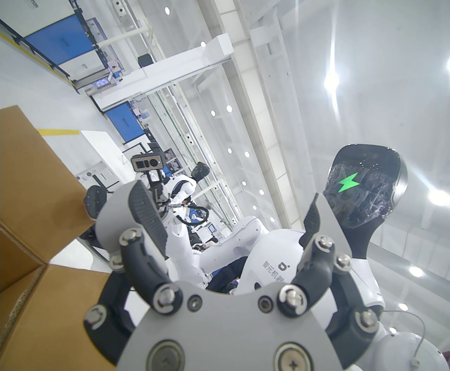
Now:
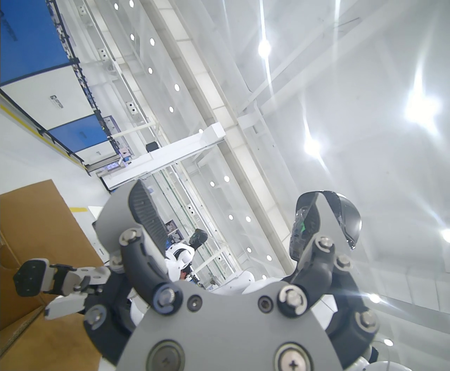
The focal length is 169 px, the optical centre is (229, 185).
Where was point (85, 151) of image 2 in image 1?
[70, 63]
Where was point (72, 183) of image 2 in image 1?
[59, 103]
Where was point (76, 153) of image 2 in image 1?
[60, 66]
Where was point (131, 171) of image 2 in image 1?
[123, 91]
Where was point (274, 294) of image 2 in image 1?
on the gripper
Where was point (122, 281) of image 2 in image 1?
on the gripper
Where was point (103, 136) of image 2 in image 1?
[87, 44]
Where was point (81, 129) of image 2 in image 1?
[58, 34]
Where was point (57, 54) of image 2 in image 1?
out of view
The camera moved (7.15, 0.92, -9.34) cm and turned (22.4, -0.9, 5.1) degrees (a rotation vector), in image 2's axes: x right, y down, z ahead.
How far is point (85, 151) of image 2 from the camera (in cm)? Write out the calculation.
In image 1: (70, 63)
Lens distortion: too large to triangulate
Depth by eye ≈ 411.7 cm
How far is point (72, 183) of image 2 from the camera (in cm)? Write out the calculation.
In image 1: (59, 103)
Lens distortion: too large to triangulate
Depth by eye ≈ 324.5 cm
